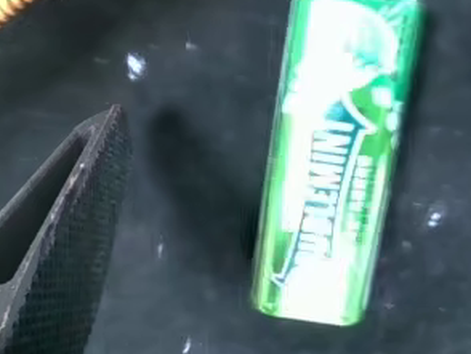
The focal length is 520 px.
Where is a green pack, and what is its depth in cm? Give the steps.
Position in the image: (342, 152)
Edges: (270, 143), (395, 163)
Size in the image = √((395 − 270)² + (163 − 143)²) = 127 px
Real size ≈ 3.0 cm
Distance = focal length × real size ÷ size in the image = 520 × 3.0 ÷ 127 = 12.3 cm
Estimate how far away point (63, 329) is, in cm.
8.6
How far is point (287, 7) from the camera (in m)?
0.133
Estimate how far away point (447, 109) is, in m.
0.135
